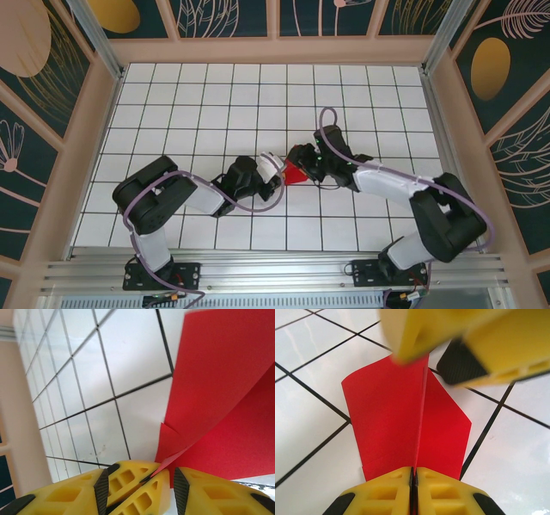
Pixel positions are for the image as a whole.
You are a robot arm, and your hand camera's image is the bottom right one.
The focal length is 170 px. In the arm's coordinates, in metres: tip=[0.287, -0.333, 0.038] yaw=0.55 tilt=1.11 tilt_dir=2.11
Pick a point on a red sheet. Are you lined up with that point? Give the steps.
Red sheet: at (391, 420)
Going straight down, the gripper lands at: (413, 488)
Error right in the picture ≈ -0.020 m
Error up in the picture ≈ 0.054 m
Picture right, in the arm's axes = (cos(yaw), sin(yaw)) = (cos(0.55), sin(0.55)) = (0.853, 0.523)
Picture up, in the arm's axes = (-sin(yaw), cos(yaw)) = (-0.523, 0.853)
Move = error right · picture right + error up · picture up = -0.020 · (0.853, 0.523) + 0.054 · (-0.523, 0.853) = (-0.045, 0.036) m
Goal = tip + move = (0.287, -0.333) + (-0.045, 0.036) = (0.242, -0.297) m
Length of the move = √((-0.045)² + 0.036²) = 0.058 m
Lined up (within 0.02 m)? 0.058 ≥ 0.02, so no
